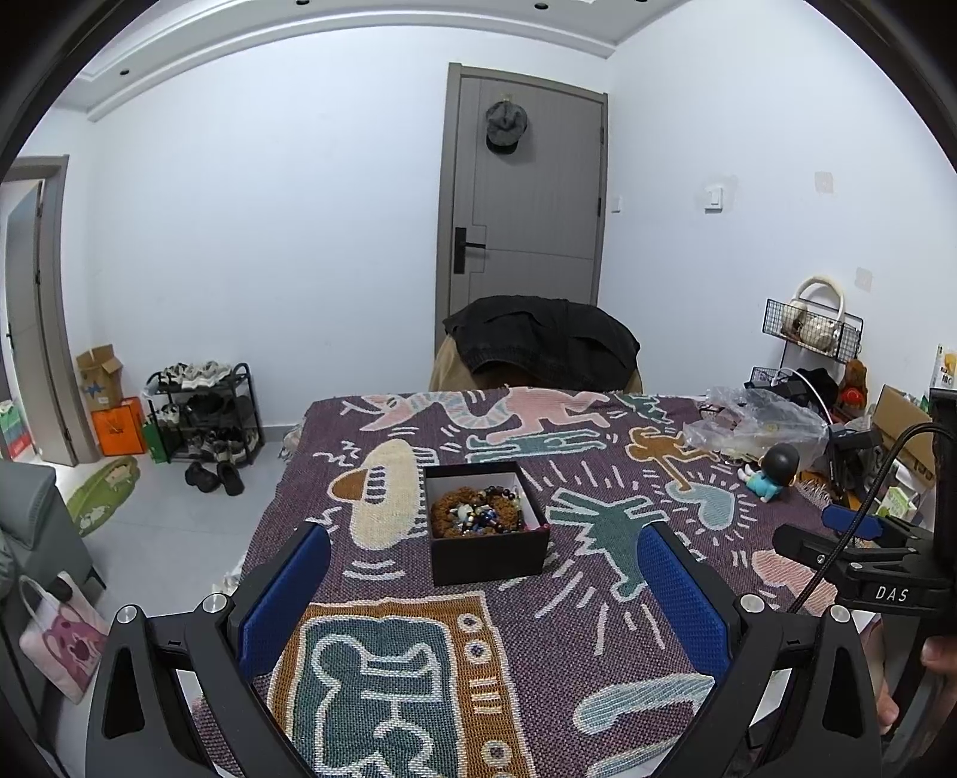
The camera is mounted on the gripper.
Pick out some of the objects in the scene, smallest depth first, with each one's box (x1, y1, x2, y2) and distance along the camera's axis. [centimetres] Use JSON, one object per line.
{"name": "black open box", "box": [424, 462, 550, 586], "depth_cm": 29.4}
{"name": "small figurine", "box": [738, 443, 800, 503], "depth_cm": 38.7}
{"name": "clear plastic bag", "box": [683, 387, 828, 469], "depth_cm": 47.6}
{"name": "black wire basket", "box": [749, 366, 787, 387], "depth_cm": 77.3}
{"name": "black jacket", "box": [444, 296, 639, 391], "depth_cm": 85.7}
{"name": "gray cap", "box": [486, 101, 528, 154], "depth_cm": 129.2}
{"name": "black shoe rack", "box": [144, 363, 264, 467], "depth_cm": 158.1}

